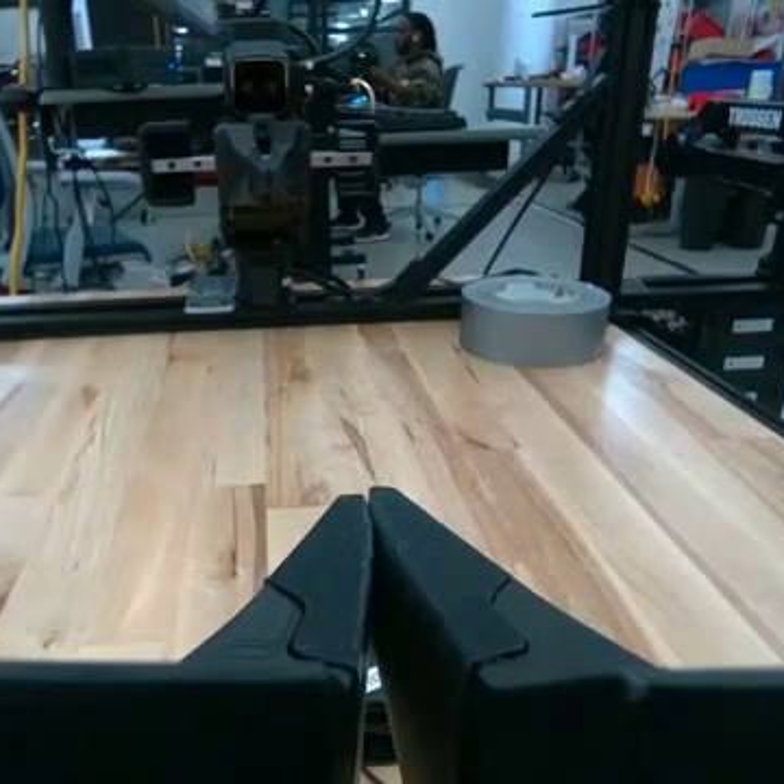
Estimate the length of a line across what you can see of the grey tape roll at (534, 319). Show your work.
Physical span ~ 12.8 cm
Edge pixels: (462, 322), (606, 322)
Apparent span = 606 - 462 = 144 px
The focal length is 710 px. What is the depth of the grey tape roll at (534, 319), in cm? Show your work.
Depth = focal length * physical span / apparent span = 710 * 12.8 / 144 = 63.1 cm
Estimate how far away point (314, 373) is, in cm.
61.5
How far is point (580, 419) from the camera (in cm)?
52.8
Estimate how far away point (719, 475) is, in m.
0.454
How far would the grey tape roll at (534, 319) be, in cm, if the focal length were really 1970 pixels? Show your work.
Depth = focal length * physical span / apparent span = 1970 * 12.8 / 144 = 175.1 cm
